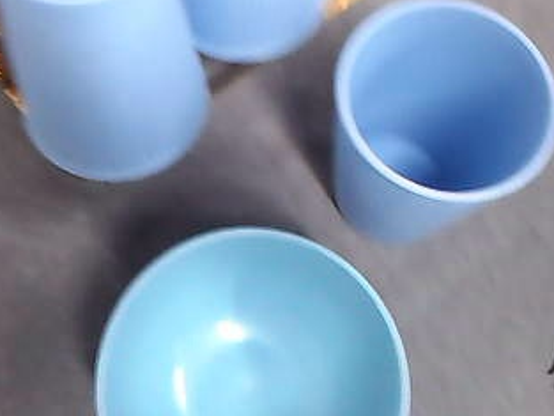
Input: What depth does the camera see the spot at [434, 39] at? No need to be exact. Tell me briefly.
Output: The spot at [434, 39] sits 33 centimeters from the camera.
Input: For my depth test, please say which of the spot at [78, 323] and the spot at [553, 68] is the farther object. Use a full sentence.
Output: Between the spot at [78, 323] and the spot at [553, 68], the greater distance from the camera belongs to the spot at [553, 68].
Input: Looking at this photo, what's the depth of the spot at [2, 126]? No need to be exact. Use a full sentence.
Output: The distance between the lens and the spot at [2, 126] is 40 centimeters.
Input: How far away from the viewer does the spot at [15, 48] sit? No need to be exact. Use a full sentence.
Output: Judging by eye, the spot at [15, 48] is 29 centimeters from the camera.
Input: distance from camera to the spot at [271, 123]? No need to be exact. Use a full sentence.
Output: From the viewpoint of this photo, the spot at [271, 123] is 41 centimeters away.
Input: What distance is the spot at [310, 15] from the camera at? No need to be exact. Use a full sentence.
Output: The picture puts the spot at [310, 15] at a depth of 37 centimeters.
